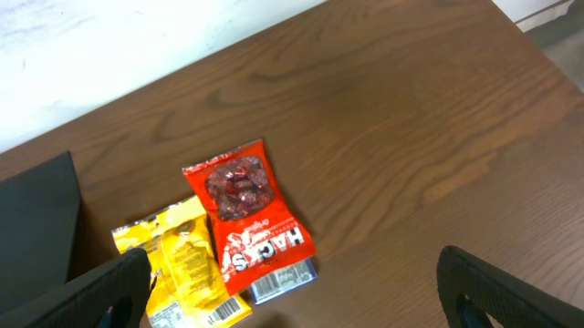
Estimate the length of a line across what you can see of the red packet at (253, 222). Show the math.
Physical size ≈ 16.0 cm
Opposite edges: (226, 153), (272, 271)
Size in pixels = √((272 - 226)² + (271 - 153)²) = 127 px
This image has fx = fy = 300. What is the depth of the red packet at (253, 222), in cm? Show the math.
Distance from the camera = focal length · physical size / size in pixels = 300 · 16.0 / 127 = 37.8 cm
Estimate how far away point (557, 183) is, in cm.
36.8
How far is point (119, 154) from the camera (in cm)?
42.5
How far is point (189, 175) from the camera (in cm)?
38.7
